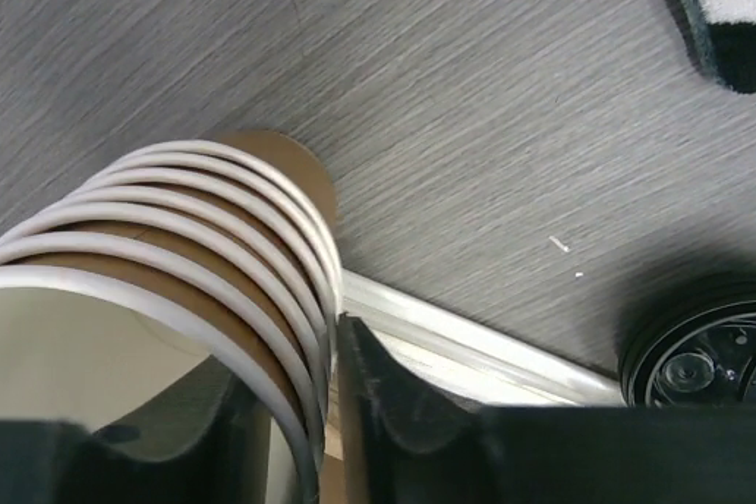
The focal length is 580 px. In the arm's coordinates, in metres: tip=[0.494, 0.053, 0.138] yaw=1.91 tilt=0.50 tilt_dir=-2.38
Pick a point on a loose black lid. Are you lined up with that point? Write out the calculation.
Loose black lid: pixel (711, 359)
Going straight down, the gripper lands at: (364, 185)
Gap right in the picture ≈ 0.149 m
Gap up in the picture ≈ -0.057 m
Picture right, in the arm's axes = (cos(yaw), sin(yaw)) = (cos(1.91), sin(1.91)) = (-0.333, 0.943)
Picture up, in the arm's axes = (-sin(yaw), cos(yaw)) = (-0.943, -0.333)
Move = gap right * picture right + gap up * picture up = 0.149 * (-0.333, 0.943) + (-0.057) * (-0.943, -0.333) = (0.004, 0.159) m
Target = tip + move = (0.494, 0.053) + (0.004, 0.159) = (0.498, 0.212) m
Distance to move = sqrt(0.004^2 + 0.159^2) = 0.159 m
Lined up (within 0.02 m)? 0.159 >= 0.02, so no
